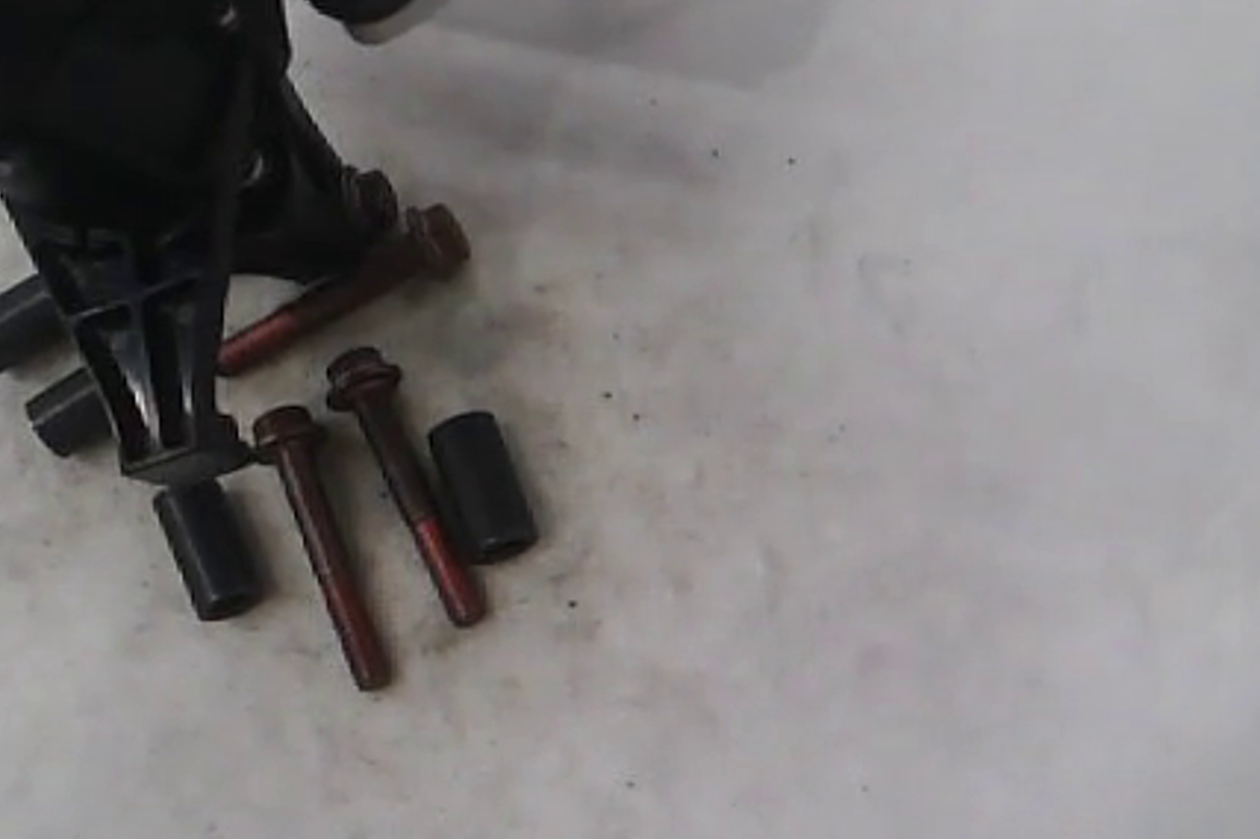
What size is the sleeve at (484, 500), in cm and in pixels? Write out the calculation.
True size ≈ 3.7 cm
Endpoints: (454, 416), (506, 560)
Size in pixels = √((506 − 454)² + (560 − 416)²) = 153 px
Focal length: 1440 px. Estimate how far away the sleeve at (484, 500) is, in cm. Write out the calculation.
Depth = focal length × true size ÷ size in pixels = 1440 × 3.7 ÷ 153 = 34.8 cm
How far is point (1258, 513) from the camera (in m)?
0.310
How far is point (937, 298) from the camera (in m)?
0.338
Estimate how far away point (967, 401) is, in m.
0.331
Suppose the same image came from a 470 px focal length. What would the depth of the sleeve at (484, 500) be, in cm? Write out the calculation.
Depth = focal length × true size ÷ size in pixels = 470 × 3.7 ÷ 153 = 11.4 cm
